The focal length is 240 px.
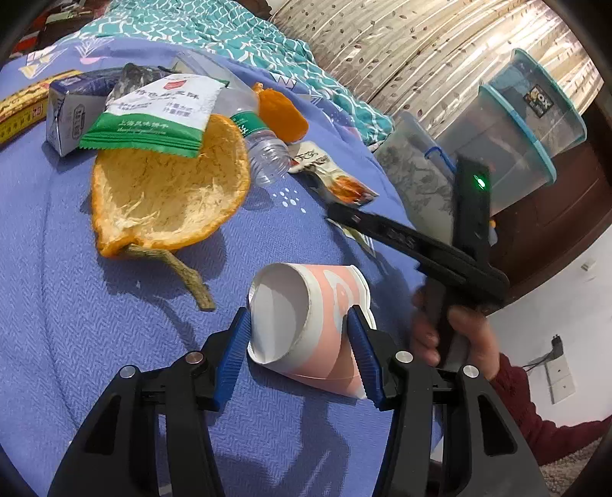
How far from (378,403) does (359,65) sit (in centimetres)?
175.6

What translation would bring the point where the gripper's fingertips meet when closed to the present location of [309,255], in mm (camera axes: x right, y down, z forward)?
(8, -36, 64)

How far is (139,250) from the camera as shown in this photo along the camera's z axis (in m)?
0.084

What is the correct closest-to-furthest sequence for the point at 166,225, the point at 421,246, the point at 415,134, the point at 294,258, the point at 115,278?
the point at 115,278
the point at 166,225
the point at 421,246
the point at 294,258
the point at 415,134

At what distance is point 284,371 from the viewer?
0.106 meters

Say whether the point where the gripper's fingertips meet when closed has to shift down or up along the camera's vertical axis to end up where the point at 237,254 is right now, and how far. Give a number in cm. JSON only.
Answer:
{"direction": "up", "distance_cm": 3.6}

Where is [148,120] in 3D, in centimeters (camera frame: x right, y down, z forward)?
(-7.4, -6.7, 8.3)

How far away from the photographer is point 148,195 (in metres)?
0.115

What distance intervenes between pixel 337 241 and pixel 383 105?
4.529ft

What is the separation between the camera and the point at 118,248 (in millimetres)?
78

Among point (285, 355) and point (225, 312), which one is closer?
point (285, 355)

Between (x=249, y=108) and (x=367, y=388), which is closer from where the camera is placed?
(x=367, y=388)

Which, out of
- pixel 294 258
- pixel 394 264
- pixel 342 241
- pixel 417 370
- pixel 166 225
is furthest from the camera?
pixel 394 264

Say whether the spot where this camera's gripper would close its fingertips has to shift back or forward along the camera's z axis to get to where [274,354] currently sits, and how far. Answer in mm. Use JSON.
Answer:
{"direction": "back", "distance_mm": 24}

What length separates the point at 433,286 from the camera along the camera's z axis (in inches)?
7.09

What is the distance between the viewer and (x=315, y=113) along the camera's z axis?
0.457 metres

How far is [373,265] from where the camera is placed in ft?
0.842

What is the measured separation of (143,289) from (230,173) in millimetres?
78

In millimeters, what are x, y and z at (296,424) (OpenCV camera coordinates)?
(-2, 95, 109)

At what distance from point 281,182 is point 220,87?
119mm

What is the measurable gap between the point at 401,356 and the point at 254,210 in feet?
0.494

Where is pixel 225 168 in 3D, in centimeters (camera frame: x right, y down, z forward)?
(-4.4, -5.1, 12.5)

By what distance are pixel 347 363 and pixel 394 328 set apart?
0.424ft

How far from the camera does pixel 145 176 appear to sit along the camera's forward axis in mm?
113

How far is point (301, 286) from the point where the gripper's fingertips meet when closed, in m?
0.029

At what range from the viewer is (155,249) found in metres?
0.086

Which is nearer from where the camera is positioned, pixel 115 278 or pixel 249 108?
pixel 115 278
